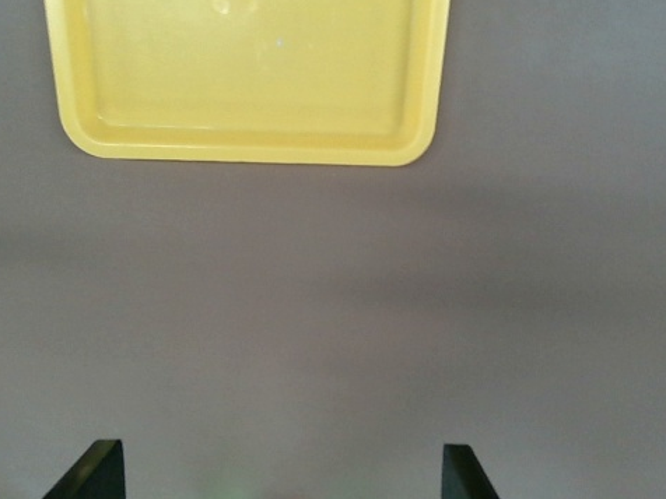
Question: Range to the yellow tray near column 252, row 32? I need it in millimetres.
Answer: 482 millimeters

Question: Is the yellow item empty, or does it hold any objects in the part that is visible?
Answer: It appears empty.

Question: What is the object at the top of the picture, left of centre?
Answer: It is a shallow yellow tray with rounded corners, partly cut off by the edge of the picture.

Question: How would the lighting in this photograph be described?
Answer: Rather dim, with soft shadows.

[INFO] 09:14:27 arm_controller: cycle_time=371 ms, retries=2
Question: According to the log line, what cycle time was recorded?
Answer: 371 ms

